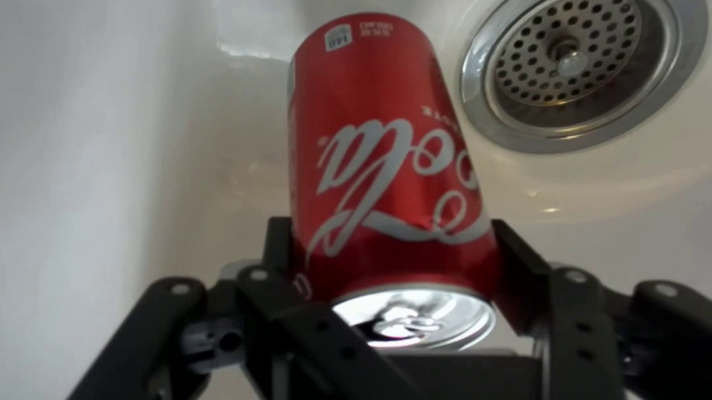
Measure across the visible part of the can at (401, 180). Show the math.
Real size: about 5.8 cm
Endpoints: (290, 182), (477, 180)
Size in the image = sqrt((477 - 290)^2 + (182 - 180)^2) = 187 px
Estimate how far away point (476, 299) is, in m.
0.129
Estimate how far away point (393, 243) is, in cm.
13.0
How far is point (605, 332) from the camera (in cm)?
9.2
